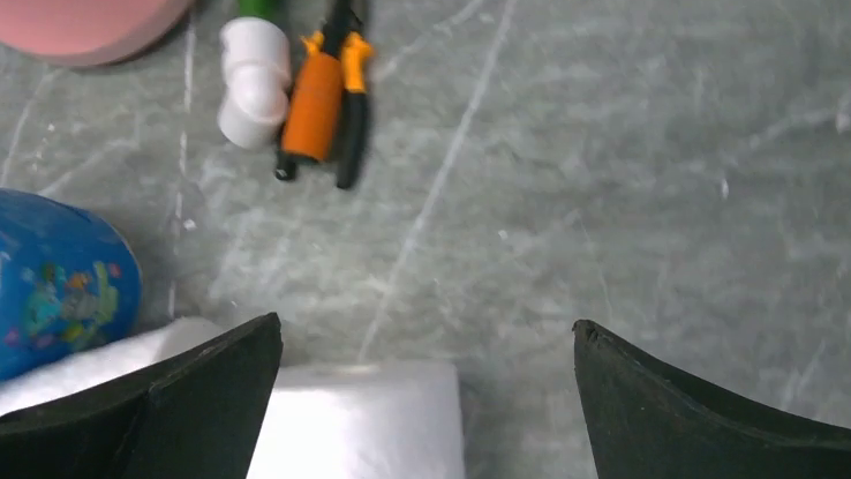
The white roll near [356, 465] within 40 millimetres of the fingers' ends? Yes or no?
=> no
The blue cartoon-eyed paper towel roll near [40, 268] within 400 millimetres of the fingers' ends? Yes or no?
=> yes
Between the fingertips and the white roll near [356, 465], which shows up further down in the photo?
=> the white roll near [356, 465]
